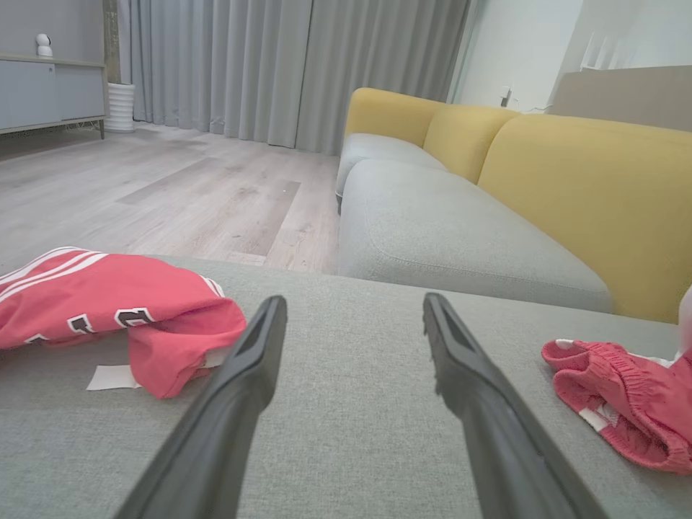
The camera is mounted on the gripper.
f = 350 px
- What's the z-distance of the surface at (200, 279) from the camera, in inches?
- About 12.6 inches.
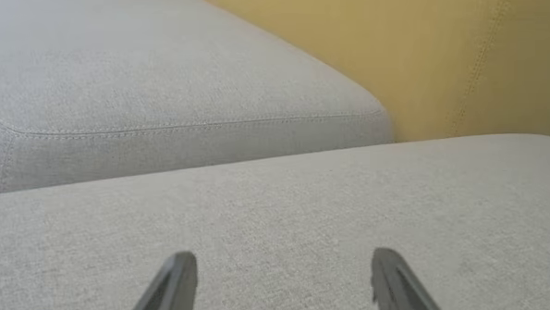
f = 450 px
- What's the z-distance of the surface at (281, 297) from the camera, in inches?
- About 8.3 inches.
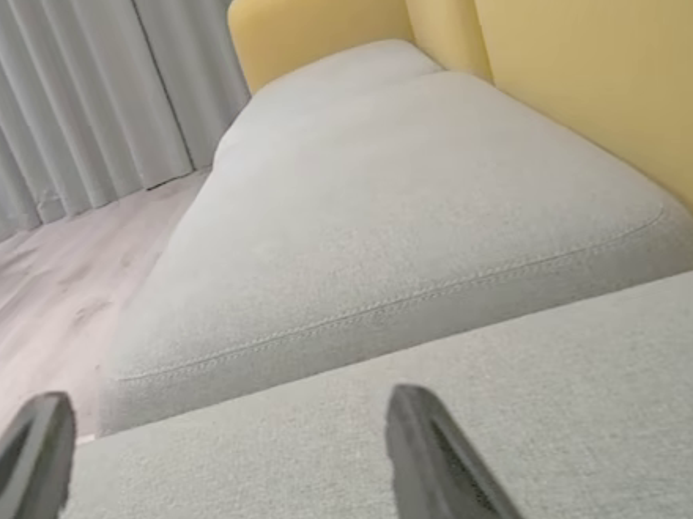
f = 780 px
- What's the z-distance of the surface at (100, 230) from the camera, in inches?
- About 129.7 inches.
